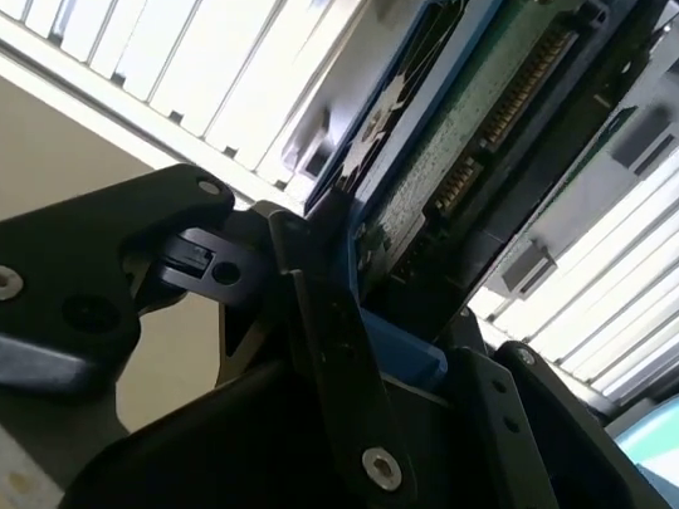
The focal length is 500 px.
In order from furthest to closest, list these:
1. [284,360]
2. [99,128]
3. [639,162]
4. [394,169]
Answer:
[99,128] → [639,162] → [394,169] → [284,360]

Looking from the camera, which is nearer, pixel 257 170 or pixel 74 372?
pixel 74 372

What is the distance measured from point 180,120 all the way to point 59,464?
0.30 m

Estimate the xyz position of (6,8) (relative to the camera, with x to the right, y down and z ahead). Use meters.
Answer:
(-0.195, -0.144, 0.292)

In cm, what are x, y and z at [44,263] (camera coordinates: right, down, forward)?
(-4.2, 0.1, 7.0)

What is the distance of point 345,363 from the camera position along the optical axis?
0.253ft

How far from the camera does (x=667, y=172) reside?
0.34 m

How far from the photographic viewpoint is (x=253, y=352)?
0.09 metres

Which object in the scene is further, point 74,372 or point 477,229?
point 477,229

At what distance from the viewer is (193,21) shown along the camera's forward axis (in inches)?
11.60

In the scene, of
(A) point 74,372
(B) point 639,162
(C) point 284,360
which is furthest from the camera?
(B) point 639,162

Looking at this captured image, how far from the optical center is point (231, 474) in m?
0.06

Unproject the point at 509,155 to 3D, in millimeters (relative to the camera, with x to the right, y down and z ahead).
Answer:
(37, -21, 106)

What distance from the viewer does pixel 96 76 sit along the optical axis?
0.31 m

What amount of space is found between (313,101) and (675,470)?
445 millimetres

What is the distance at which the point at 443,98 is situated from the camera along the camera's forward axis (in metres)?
0.12

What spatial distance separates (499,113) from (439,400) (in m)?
0.06

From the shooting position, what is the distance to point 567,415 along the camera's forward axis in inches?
3.87

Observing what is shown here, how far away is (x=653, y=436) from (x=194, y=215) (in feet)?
1.48

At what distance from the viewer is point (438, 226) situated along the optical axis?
11.2cm

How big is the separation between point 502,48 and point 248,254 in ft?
0.24

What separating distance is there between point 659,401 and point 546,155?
1.442 feet
